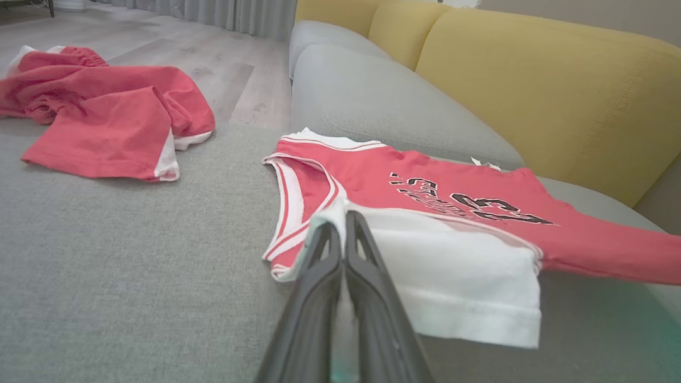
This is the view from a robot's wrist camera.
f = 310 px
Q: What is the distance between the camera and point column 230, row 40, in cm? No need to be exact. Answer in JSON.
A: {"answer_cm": 281}
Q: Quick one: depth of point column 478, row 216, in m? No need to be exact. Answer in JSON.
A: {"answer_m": 0.31}
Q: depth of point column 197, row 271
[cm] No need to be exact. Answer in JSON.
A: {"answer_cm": 21}
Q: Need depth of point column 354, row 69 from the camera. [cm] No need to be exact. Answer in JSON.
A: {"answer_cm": 105}
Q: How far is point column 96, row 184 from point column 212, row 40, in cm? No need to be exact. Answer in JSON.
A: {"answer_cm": 288}
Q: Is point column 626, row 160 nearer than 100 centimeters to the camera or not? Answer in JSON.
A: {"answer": true}
